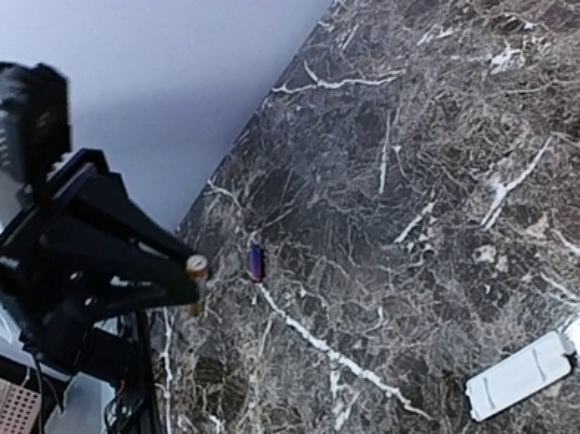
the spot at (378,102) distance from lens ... 459 millimetres.
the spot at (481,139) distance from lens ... 329 millimetres.
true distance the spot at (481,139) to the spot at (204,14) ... 489 millimetres.
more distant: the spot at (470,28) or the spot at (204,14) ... The spot at (204,14).
